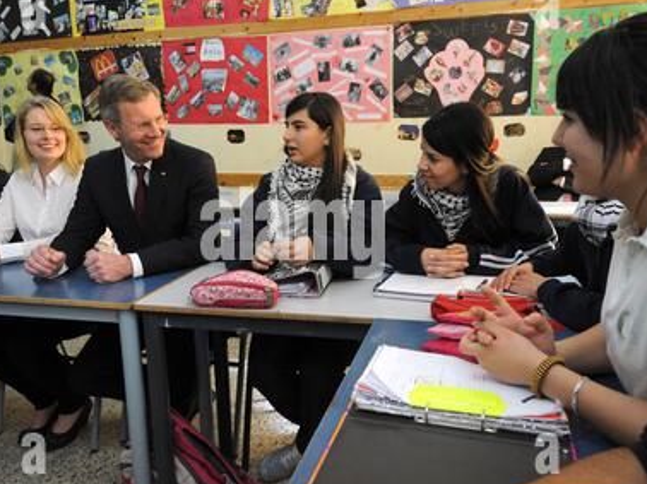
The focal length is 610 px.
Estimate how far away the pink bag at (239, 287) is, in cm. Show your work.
Edges: (190, 290), (280, 293)
Physical span ≈ 24.2 cm
Span in the image = sqrt((280 - 190)^2 + (293 - 290)^2) = 90 px
Depth = focal length * physical span / span in the image = 610 * 24.2 / 90 = 164.0 cm
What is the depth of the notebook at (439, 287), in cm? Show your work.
Edges: (376, 285), (477, 289)
Physical span ≈ 29.0 cm
Span in the image = sqrt((477 - 376)^2 + (289 - 285)^2) = 101 px
Depth = focal length * physical span / span in the image = 610 * 29.0 / 101 = 175.1 cm
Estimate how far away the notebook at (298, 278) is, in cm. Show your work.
Edges: (266, 275), (331, 276)
Physical span ≈ 18.9 cm
Span in the image = sqrt((331 - 266)^2 + (276 - 275)^2) = 65 px
Depth = focal length * physical span / span in the image = 610 * 18.9 / 65 = 177.4 cm
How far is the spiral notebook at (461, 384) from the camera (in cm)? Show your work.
Edges: (358, 378), (567, 416)
Physical span ≈ 34.2 cm
Span in the image = sqrt((567 - 358)^2 + (416 - 378)^2) = 212 px
Depth = focal length * physical span / span in the image = 610 * 34.2 / 212 = 98.4 cm
